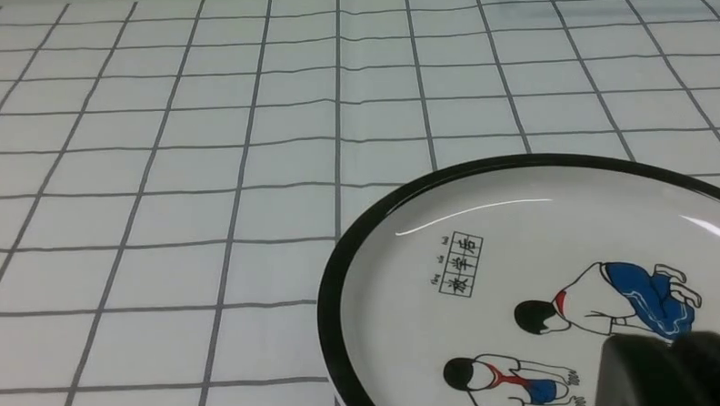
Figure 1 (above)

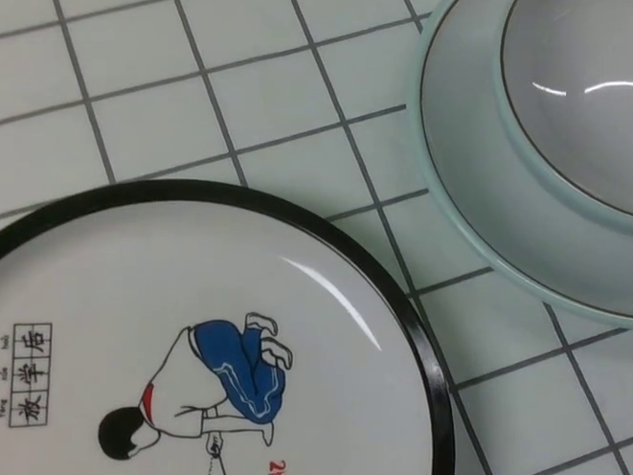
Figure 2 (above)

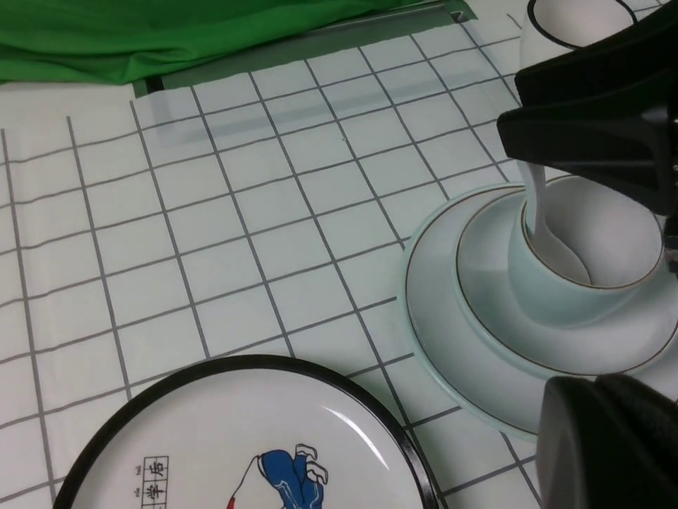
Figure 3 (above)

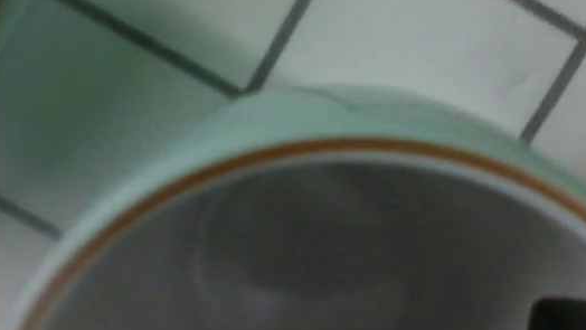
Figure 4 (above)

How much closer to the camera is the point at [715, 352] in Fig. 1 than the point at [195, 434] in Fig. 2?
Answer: 192 millimetres
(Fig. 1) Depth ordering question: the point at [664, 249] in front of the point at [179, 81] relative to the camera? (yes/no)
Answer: Yes
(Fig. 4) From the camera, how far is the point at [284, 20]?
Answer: 182 millimetres
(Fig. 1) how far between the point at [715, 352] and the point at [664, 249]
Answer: 238 millimetres
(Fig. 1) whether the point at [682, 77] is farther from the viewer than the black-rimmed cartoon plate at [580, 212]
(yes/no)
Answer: Yes
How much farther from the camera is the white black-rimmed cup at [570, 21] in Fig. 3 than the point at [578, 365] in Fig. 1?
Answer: 180 millimetres
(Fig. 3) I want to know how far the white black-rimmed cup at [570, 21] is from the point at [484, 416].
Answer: 300 millimetres
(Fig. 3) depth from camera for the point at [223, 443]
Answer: 343 millimetres
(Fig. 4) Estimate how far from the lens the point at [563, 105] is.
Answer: 186 millimetres
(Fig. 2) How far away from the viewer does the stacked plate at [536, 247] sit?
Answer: 326 millimetres
